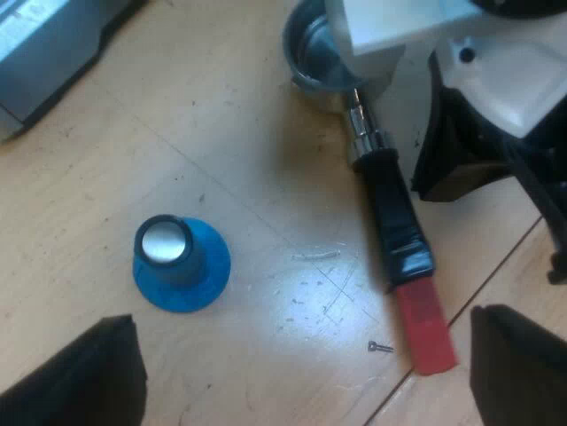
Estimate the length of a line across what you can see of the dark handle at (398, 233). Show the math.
Actual size ≈ 7.0 cm
Opposite edges: (372, 153), (414, 279)
Apparent size = √((414 - 372)² + (279 - 153)²) = 133 px
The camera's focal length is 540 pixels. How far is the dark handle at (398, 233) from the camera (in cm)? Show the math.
Distance from the camera = focal length · actual size / apparent size = 540 · 7.0 / 133 = 28.4 cm
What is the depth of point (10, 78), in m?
0.261
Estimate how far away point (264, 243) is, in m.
0.297
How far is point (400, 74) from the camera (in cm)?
32.2
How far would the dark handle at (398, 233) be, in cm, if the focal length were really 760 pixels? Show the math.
Distance from the camera = focal length · actual size / apparent size = 760 · 7.0 / 133 = 40.0 cm
